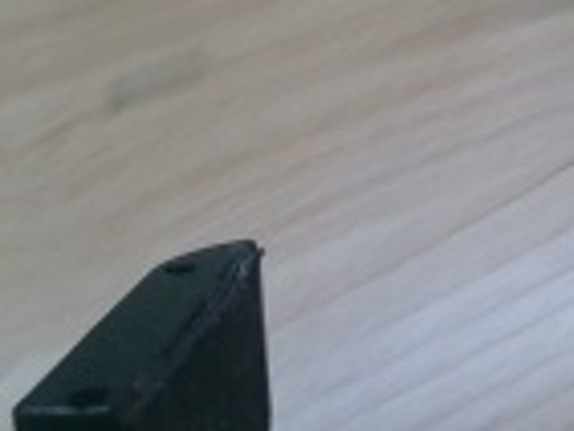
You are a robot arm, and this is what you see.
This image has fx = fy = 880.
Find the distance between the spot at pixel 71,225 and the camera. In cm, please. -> 18.2
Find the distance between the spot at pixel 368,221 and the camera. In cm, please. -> 17.8
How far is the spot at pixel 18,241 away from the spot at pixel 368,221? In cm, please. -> 6.6
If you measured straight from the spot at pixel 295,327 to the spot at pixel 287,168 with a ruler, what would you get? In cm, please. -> 3.7
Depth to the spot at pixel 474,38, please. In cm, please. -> 20.5
